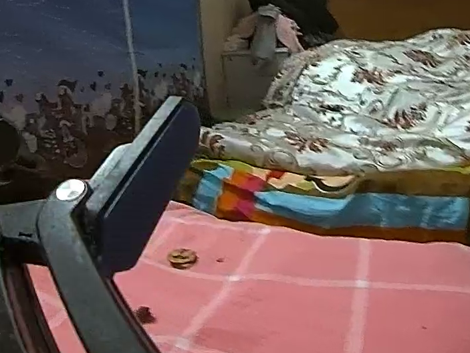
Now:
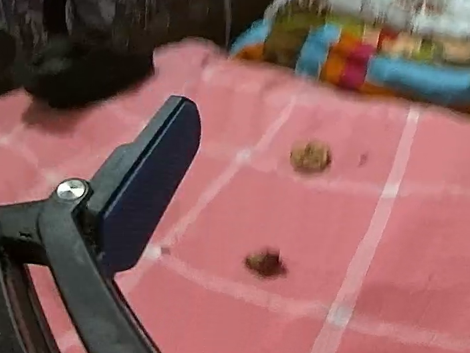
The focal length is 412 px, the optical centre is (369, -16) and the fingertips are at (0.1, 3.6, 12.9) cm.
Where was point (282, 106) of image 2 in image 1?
[169, 223]
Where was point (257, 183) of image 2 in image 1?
[146, 271]
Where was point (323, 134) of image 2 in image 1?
[194, 243]
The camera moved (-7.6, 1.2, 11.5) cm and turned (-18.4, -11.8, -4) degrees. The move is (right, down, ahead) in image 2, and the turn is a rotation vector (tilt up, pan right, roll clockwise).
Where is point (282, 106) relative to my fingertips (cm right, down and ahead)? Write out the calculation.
Match in image 1: (169, 223)
Lens distortion: too large to triangulate
Depth ≈ 35.1 cm
Right of the camera ≈ -7.8 cm
Down from the camera ≈ 10.9 cm
From the fingertips = (right, down, depth) − fingertips = (-7.8, 10.9, 35.1) − (0.1, 3.6, 12.9) = (-7.9, 7.3, 22.2) cm
Between the fingers? no
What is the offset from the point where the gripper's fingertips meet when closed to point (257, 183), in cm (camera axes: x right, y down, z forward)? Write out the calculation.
Match in image 1: (146, 271)
Lens distortion: too large to triangulate
Depth ≈ 24.0 cm
Right of the camera ≈ -7.3 cm
Down from the camera ≈ 13.1 cm
From the fingertips = (right, down, depth) − fingertips = (-7.3, 13.1, 24.0) − (0.1, 3.6, 12.9) = (-7.4, 9.5, 11.1) cm
Between the fingers? no
